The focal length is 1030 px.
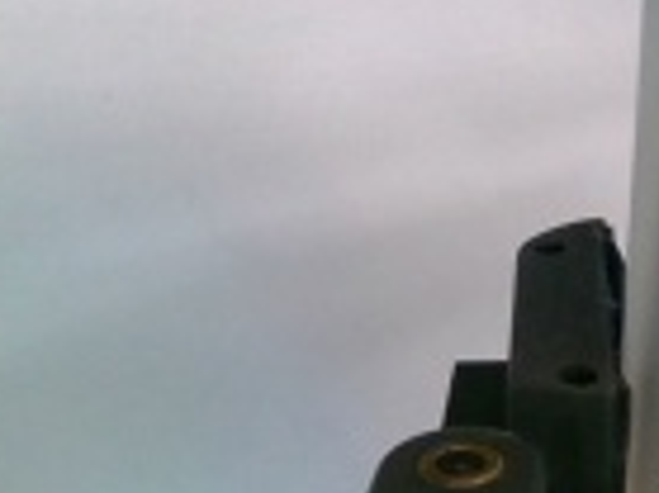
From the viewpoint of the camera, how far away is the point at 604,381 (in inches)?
3.22

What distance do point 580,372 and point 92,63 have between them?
167mm

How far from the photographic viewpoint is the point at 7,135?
8.25 inches

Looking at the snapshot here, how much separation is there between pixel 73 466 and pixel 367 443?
0.206 feet

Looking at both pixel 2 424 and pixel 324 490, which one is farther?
pixel 324 490

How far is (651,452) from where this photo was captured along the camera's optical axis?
8.3 cm

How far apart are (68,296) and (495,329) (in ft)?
0.36

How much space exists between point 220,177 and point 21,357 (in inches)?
2.52

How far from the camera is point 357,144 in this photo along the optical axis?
0.884 ft

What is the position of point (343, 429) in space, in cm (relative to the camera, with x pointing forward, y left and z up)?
(22.1, -0.4, -3.8)

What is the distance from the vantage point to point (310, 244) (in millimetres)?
242

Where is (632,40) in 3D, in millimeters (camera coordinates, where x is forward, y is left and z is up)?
(407, -122, 84)

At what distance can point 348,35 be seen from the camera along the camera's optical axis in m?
0.29

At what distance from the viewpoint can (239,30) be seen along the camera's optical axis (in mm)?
263

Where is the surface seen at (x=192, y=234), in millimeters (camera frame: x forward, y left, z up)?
(223, 26, 2)

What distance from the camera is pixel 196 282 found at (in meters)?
0.22

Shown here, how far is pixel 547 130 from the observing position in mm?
330

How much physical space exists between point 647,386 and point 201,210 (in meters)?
0.16

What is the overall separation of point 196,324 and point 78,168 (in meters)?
0.04
